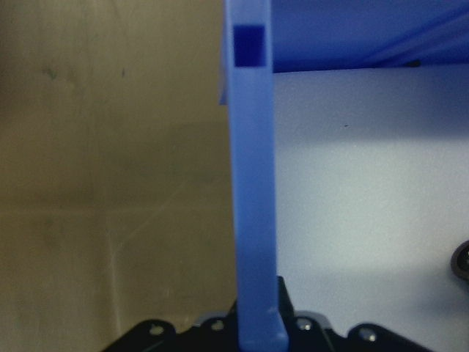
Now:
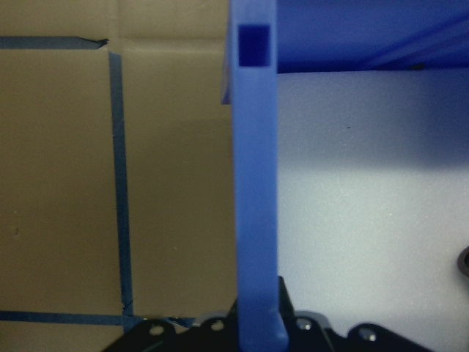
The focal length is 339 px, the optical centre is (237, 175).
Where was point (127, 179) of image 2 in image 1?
out of view
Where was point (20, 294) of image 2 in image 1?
out of view
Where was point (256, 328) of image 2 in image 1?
moved
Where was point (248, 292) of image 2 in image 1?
moved
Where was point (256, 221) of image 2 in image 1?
moved
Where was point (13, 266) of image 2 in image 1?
out of view
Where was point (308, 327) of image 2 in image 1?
on the gripper
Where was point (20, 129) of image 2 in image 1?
out of view
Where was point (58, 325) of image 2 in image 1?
out of view
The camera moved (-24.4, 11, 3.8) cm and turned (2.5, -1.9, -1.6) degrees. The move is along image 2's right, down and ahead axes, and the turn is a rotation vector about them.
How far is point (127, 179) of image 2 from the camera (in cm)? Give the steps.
Same point in image 1: out of view, so can't triangulate
Depth ≈ 29.3 cm
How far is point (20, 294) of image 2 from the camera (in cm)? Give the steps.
Same point in image 1: out of view, so can't triangulate
Depth ≈ 31.2 cm
